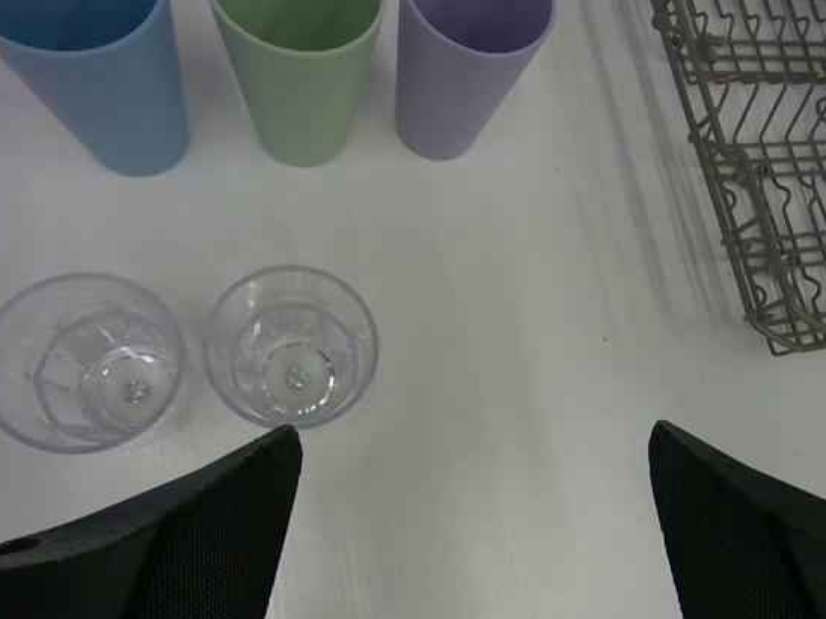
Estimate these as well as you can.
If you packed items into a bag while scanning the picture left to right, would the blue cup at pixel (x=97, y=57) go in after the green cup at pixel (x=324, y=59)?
no
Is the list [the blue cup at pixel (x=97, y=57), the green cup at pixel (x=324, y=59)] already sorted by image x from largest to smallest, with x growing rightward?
no
